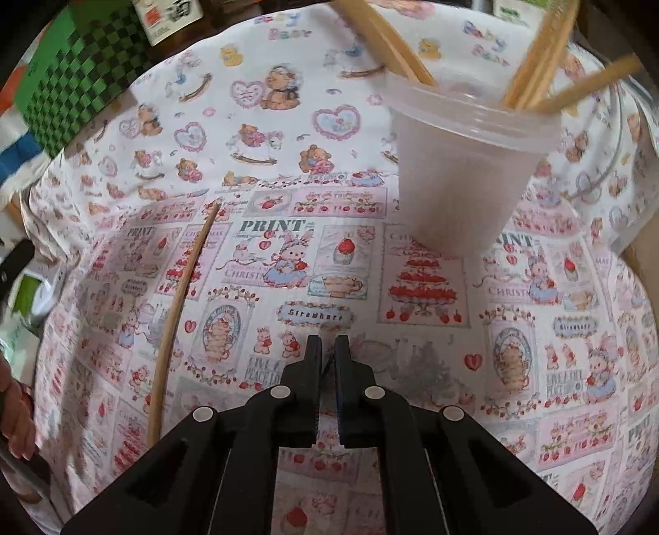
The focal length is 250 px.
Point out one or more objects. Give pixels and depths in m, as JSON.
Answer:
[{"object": "translucent plastic cup", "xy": [461, 176], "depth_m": 0.096}, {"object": "single wooden chopstick", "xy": [181, 304], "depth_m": 0.163}]

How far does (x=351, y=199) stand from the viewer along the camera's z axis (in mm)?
189

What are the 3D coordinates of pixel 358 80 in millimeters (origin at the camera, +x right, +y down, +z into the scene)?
(20, -135, 133)

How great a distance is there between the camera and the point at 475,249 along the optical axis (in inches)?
5.62

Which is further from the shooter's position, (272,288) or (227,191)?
(227,191)

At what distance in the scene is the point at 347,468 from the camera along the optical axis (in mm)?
97

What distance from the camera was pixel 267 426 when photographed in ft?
0.202

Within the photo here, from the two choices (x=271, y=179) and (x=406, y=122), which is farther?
(x=271, y=179)

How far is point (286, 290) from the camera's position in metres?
0.155

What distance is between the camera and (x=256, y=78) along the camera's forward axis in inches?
5.27

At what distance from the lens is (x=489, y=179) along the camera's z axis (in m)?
0.090

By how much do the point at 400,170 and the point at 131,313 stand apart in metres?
0.235

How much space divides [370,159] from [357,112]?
0.149ft

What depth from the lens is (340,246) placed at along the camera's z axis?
16.7 cm

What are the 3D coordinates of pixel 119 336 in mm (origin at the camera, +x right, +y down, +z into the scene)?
(-180, 51, 157)

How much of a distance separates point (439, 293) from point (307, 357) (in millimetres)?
86

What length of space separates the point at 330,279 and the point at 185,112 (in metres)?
0.186

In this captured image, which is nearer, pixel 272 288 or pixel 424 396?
pixel 424 396
